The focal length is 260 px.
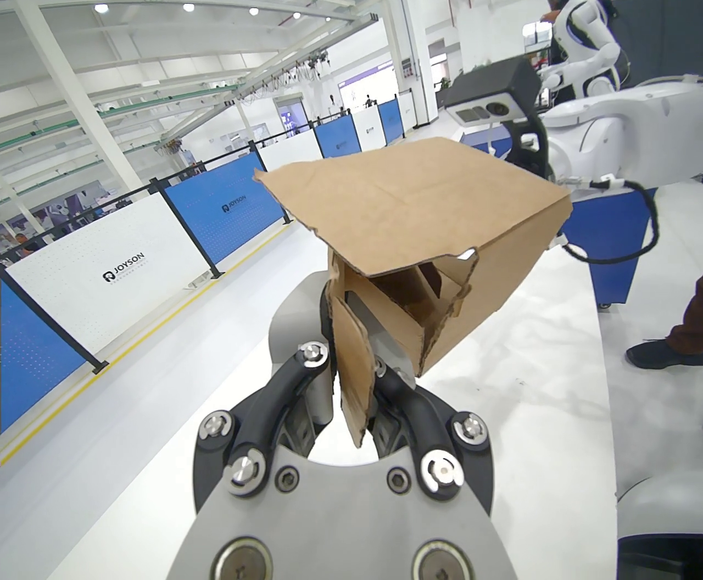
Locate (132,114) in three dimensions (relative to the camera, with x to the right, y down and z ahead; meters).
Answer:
(-3.886, -3.355, 4.554)

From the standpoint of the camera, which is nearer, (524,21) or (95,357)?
(95,357)

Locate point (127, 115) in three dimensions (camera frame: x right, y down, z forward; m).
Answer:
(-3.906, -3.285, 4.461)

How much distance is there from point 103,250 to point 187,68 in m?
4.875

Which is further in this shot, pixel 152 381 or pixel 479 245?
pixel 152 381

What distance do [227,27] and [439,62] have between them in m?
4.501

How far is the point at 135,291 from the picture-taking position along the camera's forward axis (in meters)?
2.314

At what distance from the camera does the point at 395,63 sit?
16.003 ft

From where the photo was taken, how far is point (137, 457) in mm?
1268

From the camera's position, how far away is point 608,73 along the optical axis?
1387 mm

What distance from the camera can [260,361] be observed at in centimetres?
54.7

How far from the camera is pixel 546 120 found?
0.933 ft

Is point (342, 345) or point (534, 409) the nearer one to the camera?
point (342, 345)

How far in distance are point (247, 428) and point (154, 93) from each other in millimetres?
6837

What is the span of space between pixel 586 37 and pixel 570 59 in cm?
13.7

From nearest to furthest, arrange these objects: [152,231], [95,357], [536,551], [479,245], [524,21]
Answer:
[479,245], [536,551], [95,357], [152,231], [524,21]

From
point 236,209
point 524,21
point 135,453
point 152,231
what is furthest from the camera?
point 524,21

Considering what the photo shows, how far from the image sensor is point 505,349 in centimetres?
38.8

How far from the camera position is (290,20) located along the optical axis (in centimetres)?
525.1

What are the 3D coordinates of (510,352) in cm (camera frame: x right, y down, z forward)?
(24.9, 8.4, 38.1)

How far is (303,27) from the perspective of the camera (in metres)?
5.334

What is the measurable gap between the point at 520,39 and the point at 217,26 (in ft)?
19.110

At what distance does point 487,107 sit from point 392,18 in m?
6.521
